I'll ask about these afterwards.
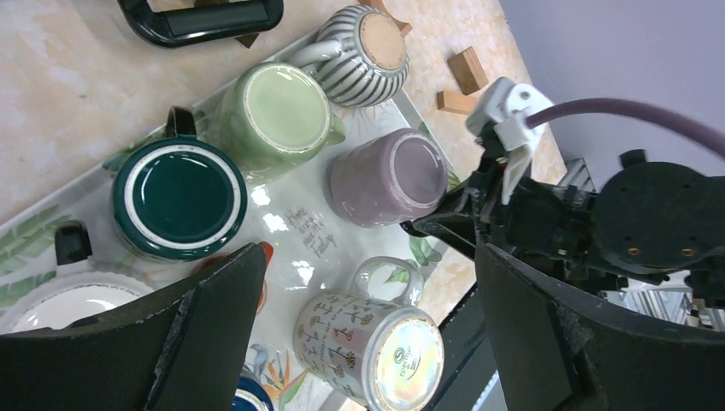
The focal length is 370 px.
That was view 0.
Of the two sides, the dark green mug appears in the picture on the left.
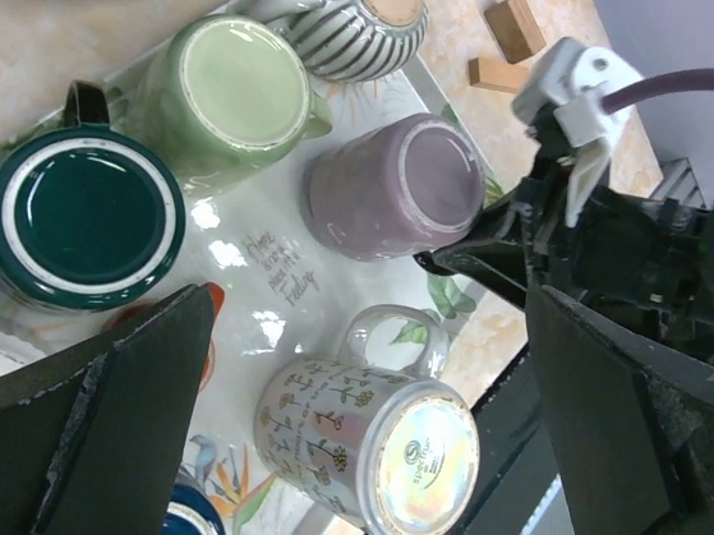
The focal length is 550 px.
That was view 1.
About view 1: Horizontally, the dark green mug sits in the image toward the left.
